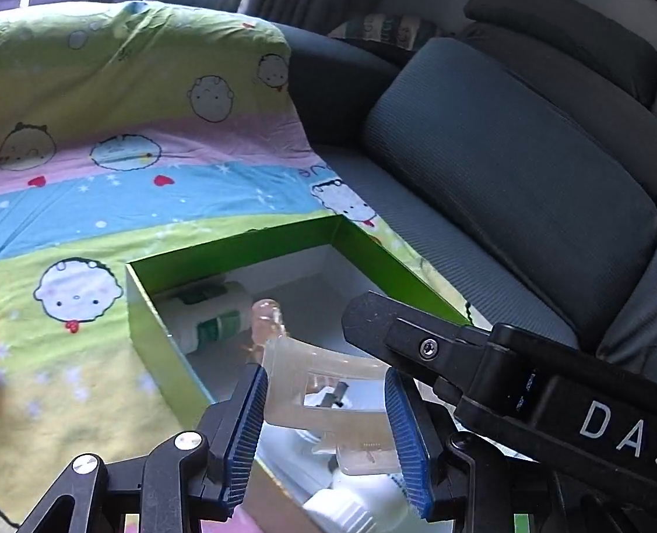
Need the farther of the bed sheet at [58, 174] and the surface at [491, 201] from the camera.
The surface at [491, 201].
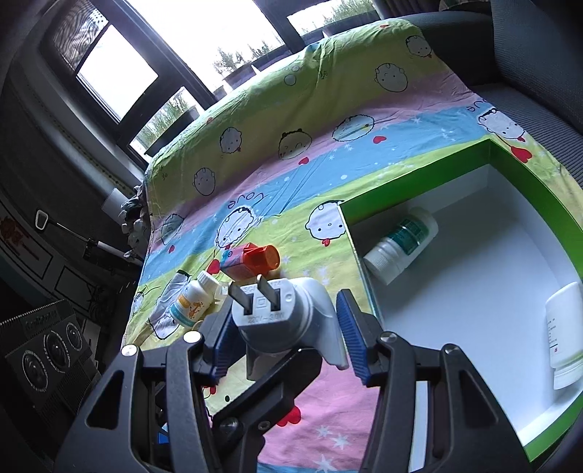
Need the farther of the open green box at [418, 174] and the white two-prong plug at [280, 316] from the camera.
The open green box.
